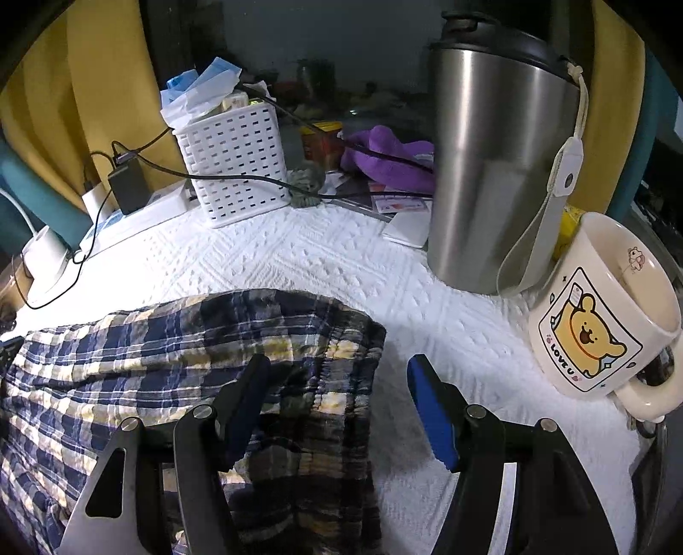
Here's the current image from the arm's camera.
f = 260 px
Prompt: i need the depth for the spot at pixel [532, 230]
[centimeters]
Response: 10.8 centimeters

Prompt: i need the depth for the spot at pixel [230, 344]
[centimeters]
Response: 13.4 centimeters

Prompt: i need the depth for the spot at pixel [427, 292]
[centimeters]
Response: 17.6 centimeters

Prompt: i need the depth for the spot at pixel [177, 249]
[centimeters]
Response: 23.6 centimeters

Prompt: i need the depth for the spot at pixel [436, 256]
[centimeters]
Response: 17.5 centimeters

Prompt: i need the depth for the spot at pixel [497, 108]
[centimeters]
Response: 8.0 centimeters

